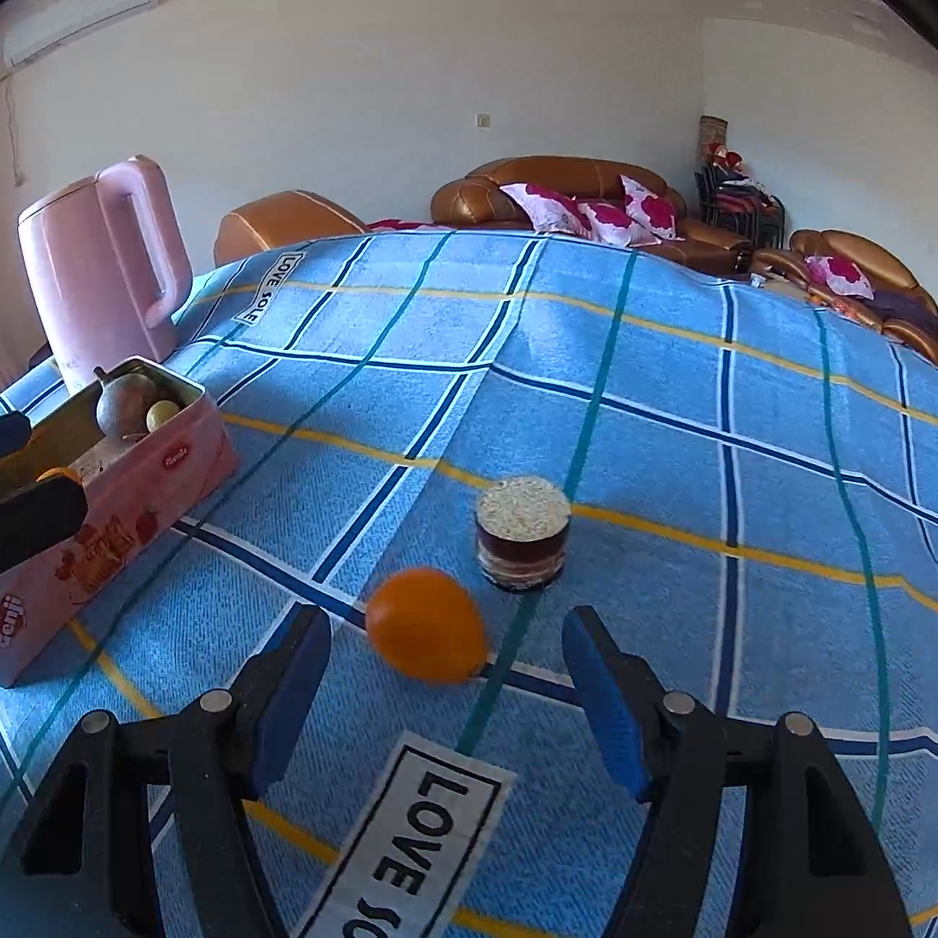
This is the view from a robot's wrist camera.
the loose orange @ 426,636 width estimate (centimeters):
4.0
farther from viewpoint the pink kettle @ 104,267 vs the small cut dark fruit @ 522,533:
pink kettle
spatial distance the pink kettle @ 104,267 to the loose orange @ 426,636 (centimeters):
41.2
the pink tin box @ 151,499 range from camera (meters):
0.181
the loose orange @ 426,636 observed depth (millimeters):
123
